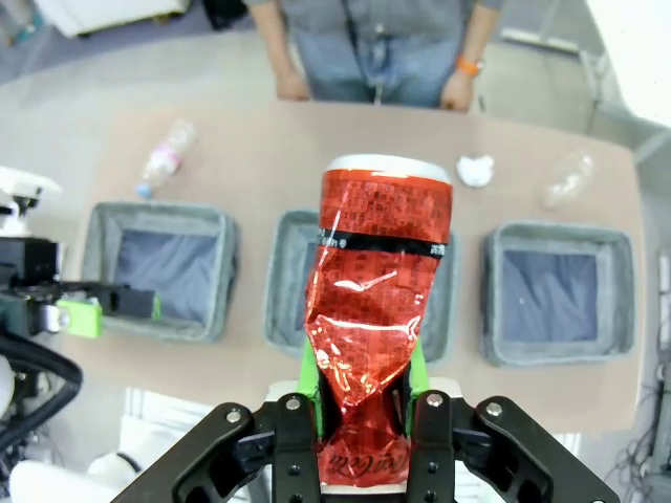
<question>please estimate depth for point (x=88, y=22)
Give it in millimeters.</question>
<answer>1799 mm</answer>
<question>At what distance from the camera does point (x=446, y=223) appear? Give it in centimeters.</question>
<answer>13.4 cm</answer>
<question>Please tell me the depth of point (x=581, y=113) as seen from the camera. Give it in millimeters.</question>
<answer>1577 mm</answer>
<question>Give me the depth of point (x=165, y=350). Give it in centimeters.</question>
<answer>65.2 cm</answer>
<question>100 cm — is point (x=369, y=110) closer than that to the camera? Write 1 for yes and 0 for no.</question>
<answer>1</answer>
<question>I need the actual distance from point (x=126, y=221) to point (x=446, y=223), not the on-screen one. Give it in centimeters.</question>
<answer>72.1 cm</answer>
